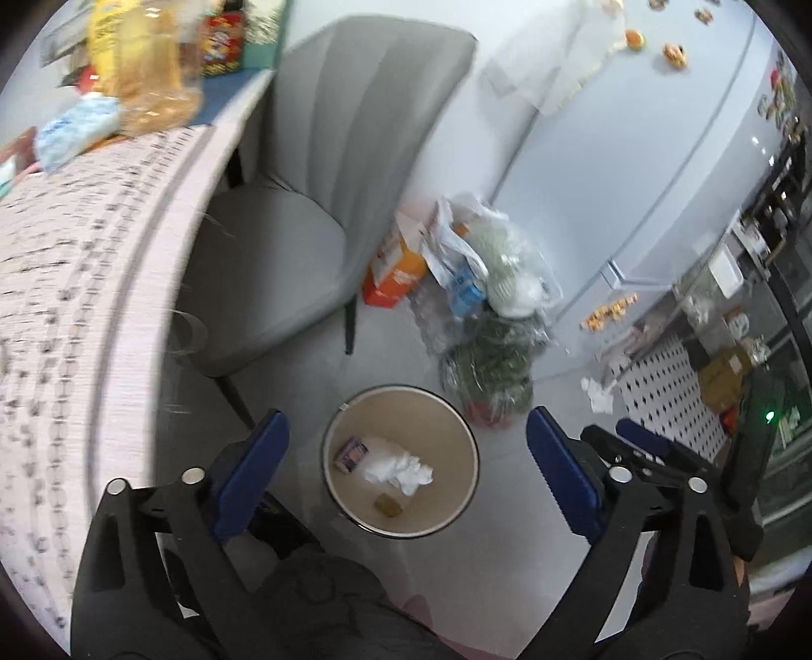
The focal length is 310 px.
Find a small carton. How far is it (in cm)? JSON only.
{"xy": [399, 266], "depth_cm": 93.4}
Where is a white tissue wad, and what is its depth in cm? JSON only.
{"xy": [387, 464], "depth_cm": 61.5}
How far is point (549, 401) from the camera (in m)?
1.069
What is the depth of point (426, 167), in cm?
87.4
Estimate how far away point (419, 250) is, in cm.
91.6
